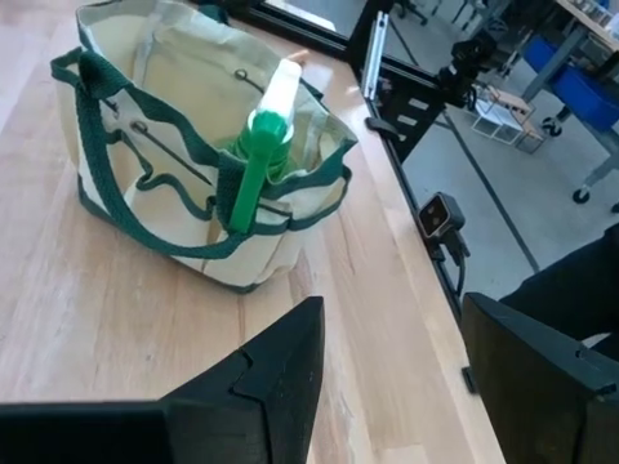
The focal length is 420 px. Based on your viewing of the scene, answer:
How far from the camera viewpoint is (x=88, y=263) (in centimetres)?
31.6

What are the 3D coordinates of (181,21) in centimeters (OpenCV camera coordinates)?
(-9.6, -15.9, 32.6)

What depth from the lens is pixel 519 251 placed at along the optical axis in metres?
2.421

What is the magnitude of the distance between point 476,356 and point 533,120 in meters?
4.390

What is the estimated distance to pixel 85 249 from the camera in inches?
12.69

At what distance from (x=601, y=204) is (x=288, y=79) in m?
4.297

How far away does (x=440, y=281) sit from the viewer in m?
0.460

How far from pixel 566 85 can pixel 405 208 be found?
3.928 metres

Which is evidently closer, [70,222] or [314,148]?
[314,148]

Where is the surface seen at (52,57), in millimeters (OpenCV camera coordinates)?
(-262, -179, 453)

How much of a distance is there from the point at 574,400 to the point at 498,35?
2.923ft

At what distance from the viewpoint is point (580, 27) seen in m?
3.360

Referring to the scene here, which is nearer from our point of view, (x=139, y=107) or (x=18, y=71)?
(x=139, y=107)

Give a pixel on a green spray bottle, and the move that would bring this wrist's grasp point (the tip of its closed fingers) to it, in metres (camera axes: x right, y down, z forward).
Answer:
[258,147], offset (-0.045, -0.060, 0.095)

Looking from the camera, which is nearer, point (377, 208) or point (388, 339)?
point (388, 339)

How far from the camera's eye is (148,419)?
3.7 centimetres

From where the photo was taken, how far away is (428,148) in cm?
284.8

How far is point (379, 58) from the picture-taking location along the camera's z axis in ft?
2.415
